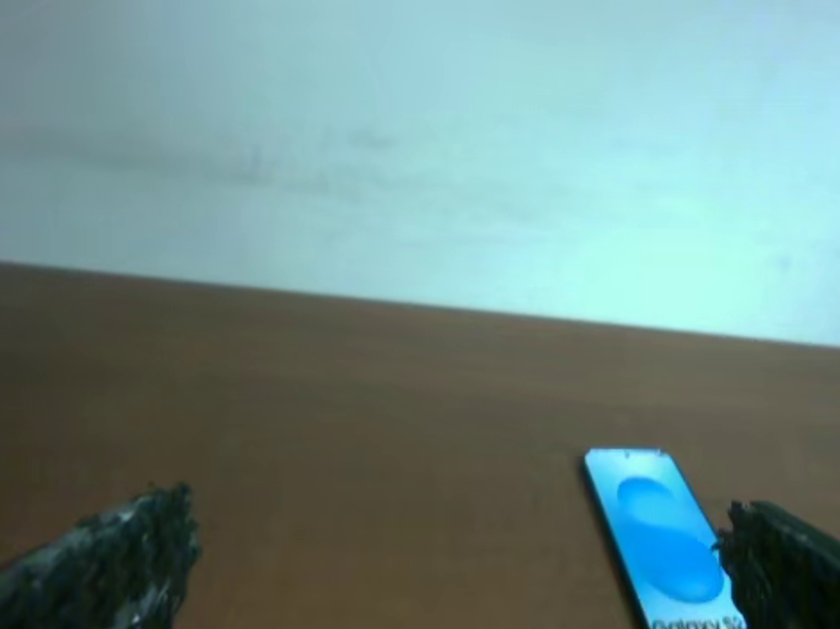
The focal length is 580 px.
Tell me whether the jaws would still fall short of the phone @ (660, 531) once pushed 11 cm along their axis. Answer yes or no. Yes
With depth held fixed, what translation aligns the gripper with the phone @ (660, 531)? In centimetres, please. You'd go 13.0 cm to the right and 22.8 cm down.
